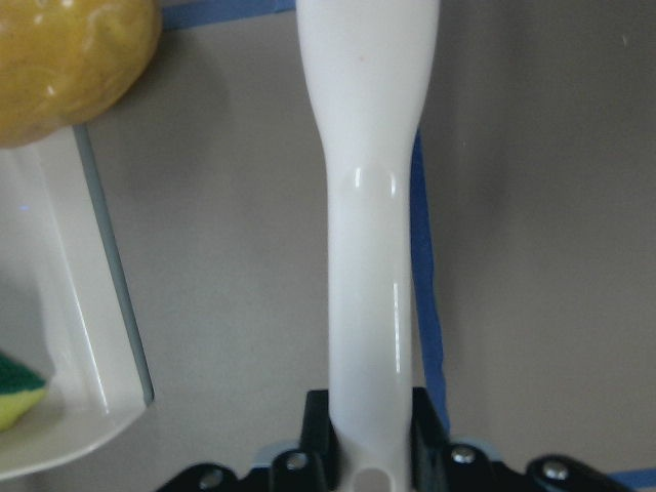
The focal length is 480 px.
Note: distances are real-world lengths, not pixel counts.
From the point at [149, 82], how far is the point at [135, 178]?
Around 4.3 cm.
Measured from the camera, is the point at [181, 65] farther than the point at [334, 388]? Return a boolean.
True
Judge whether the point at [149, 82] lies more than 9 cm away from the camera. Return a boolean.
True
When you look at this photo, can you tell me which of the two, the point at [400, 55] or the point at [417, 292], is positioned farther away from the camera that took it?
The point at [417, 292].
